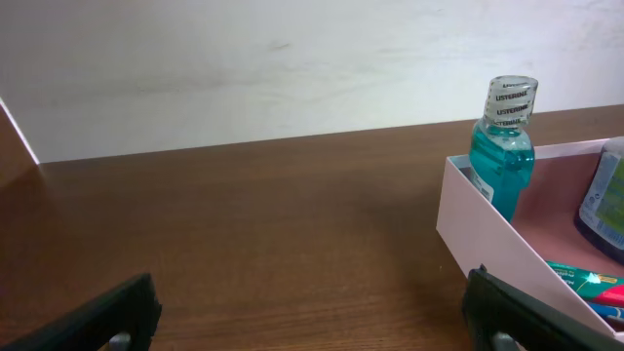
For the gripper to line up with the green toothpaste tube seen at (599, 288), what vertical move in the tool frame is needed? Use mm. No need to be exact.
Down 124 millimeters
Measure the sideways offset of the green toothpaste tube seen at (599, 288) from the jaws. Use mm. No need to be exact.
Right 237 millimeters
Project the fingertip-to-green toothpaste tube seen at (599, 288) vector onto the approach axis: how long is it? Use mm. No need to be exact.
122 millimeters
